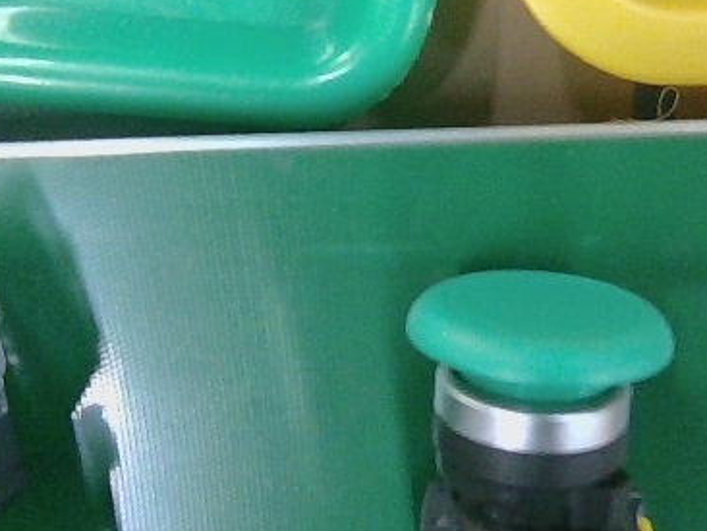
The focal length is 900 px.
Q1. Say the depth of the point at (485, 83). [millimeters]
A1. about 211 millimeters

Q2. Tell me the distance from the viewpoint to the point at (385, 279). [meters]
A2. about 0.149 meters

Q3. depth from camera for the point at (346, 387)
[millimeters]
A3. about 154 millimeters

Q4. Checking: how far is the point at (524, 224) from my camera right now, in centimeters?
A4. about 14.6 centimeters

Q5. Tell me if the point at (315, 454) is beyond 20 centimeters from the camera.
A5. no

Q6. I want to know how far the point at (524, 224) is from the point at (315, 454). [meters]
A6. about 0.054 meters

